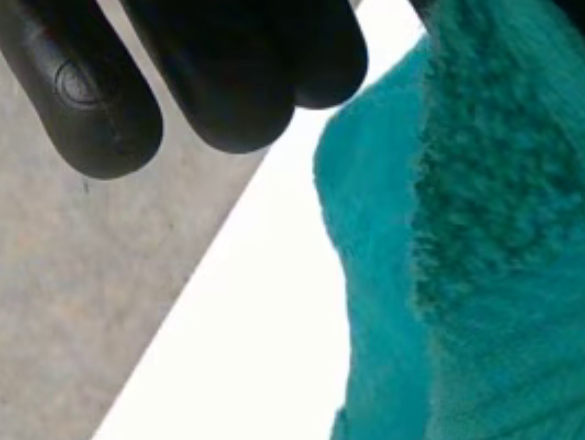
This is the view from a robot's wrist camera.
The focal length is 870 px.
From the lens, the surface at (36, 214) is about 61.7 cm away.
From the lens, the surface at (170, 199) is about 64.7 cm away.
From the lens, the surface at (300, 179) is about 55.3 cm away.
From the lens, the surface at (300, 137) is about 61.2 cm away.
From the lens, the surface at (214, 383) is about 47.4 cm away.
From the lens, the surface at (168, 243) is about 64.8 cm away.
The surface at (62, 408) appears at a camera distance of 63.1 cm.
